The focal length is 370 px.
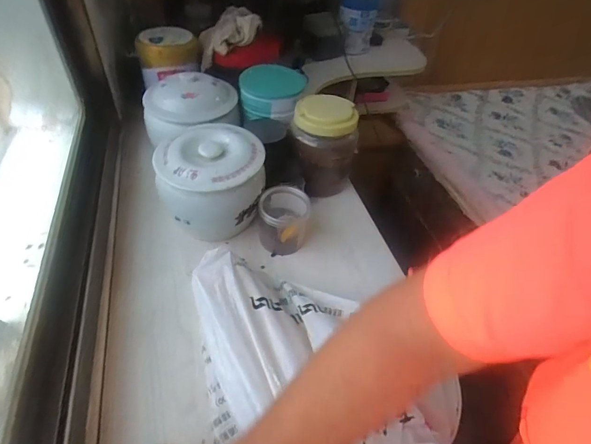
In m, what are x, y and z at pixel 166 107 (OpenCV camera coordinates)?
(-0.229, -0.203, 0.642)

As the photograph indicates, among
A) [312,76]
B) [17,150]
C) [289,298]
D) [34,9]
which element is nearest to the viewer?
[289,298]

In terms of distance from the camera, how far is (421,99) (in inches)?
59.97

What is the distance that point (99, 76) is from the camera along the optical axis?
2.302ft

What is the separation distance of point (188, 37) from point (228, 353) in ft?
2.066

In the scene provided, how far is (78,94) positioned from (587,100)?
189.5 centimetres

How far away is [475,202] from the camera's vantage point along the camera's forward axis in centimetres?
119.3

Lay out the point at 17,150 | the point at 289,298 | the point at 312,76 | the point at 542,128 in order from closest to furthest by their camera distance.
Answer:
the point at 289,298 → the point at 17,150 → the point at 312,76 → the point at 542,128

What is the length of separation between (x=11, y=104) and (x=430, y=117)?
53.39 inches

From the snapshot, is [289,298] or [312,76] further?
[312,76]

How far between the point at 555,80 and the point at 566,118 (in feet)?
1.192

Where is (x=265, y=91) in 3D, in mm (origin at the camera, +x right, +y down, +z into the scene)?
(-56, -238, 663)

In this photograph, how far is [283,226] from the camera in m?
0.579

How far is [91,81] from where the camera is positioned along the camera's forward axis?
0.686 m

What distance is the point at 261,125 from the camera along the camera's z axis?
0.707 meters

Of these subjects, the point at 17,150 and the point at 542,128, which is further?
the point at 542,128

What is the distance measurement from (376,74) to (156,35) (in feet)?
2.244

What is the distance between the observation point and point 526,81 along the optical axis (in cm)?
174.2

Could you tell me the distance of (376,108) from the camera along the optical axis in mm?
1290

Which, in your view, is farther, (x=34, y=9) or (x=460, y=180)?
(x=460, y=180)

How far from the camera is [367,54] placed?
3.958 feet

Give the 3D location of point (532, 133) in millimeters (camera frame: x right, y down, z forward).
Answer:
(907, -339, 1433)

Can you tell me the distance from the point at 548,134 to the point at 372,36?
2.604 feet
